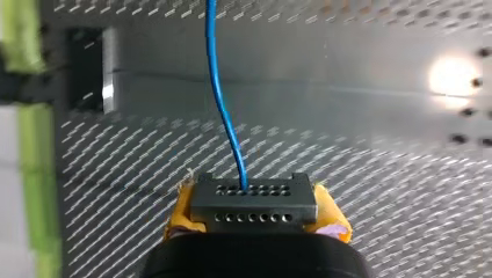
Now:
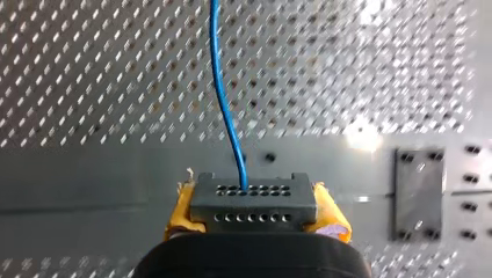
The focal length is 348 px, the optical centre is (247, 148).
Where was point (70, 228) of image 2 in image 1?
[297, 105]
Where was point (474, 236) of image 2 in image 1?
out of view
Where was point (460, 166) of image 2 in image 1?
out of view
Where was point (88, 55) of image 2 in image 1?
out of view
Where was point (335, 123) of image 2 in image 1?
out of view
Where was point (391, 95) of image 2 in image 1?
out of view
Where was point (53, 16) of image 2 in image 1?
out of view
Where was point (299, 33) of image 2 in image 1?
out of view
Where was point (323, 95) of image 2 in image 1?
out of view
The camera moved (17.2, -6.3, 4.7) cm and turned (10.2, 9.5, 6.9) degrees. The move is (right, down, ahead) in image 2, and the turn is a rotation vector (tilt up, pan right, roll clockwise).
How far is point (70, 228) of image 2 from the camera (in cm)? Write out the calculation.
In image 1: (297, 105)
Lens distortion: small
Without the rotation = (297, 105) rotated by (-10.2, -9.5, -6.9) degrees = (237, 165)
Parallax in x = 237 - 70 = 167 px
Pixels from centre = 237 - 247 = -10 px
Depth = (focal length × move right - pixels from centre × move ahead) / parallax = (348 × 17.2 - (-10) × 4.7) / 167 = (5985.6 - (-47)) / 167 = 6032.6 / 167 = 36.1 cm
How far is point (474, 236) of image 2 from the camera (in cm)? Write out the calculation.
In image 1: out of view, so can't triangulate
Depth by eye ≈ 37.4 cm
